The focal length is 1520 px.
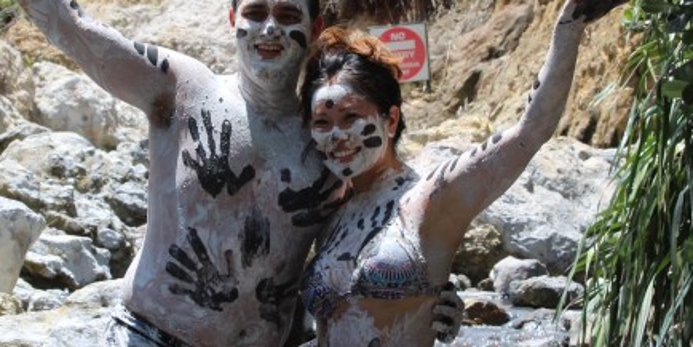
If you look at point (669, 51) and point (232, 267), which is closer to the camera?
point (232, 267)

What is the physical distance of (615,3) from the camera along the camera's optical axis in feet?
9.53

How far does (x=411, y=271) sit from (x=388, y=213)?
0.13 metres

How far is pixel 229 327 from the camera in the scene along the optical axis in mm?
3008

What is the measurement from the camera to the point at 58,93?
37.1ft

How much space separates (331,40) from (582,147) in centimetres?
629

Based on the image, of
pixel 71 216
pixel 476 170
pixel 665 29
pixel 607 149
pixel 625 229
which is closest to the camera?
pixel 476 170

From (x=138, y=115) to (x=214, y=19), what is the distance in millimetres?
3917

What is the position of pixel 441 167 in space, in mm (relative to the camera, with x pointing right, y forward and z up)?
(185, 2967, 13)

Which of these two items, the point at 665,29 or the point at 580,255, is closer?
the point at 665,29

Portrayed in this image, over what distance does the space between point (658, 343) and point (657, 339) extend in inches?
2.5

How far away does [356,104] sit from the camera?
9.66 feet

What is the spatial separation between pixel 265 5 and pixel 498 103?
7885mm

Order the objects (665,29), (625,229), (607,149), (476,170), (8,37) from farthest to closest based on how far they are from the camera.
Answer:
(8,37) → (607,149) → (625,229) → (665,29) → (476,170)

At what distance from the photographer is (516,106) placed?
1030cm

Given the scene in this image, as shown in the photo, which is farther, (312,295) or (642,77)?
(642,77)

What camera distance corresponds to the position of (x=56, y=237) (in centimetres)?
706

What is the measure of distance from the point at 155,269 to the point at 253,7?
1.86ft

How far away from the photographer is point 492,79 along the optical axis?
11.4 m

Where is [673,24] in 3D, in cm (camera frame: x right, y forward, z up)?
(79, 372, 36)

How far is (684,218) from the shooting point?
4.51 metres

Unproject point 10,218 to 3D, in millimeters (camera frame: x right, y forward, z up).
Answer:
(-1336, 5988, -178)

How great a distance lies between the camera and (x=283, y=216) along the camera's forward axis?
3.05 m
